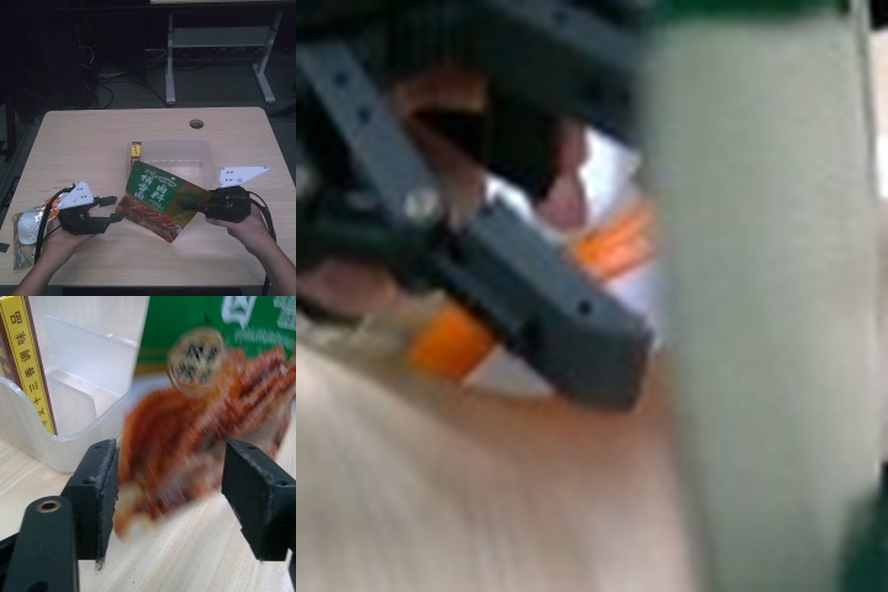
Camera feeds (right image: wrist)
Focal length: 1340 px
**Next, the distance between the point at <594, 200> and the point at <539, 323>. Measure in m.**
Close to 0.221m.

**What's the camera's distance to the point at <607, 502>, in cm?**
About 36.3cm.

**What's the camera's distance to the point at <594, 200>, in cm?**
About 44.4cm from the camera.

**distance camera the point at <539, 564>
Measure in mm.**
It's about 349mm away.

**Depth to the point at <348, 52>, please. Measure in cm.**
That's 25.9cm.

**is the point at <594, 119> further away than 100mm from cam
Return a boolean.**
true

